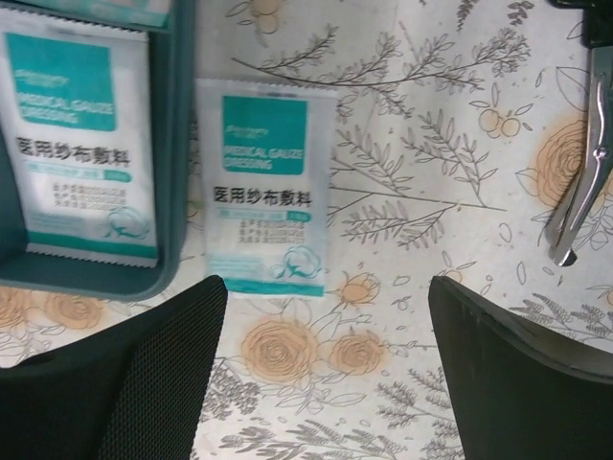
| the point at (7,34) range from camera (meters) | 0.153 |
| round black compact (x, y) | No round black compact in view. |
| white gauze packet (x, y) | (74,144) |
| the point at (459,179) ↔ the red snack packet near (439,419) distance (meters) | No red snack packet visible. |
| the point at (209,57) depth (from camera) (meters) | 0.172 |
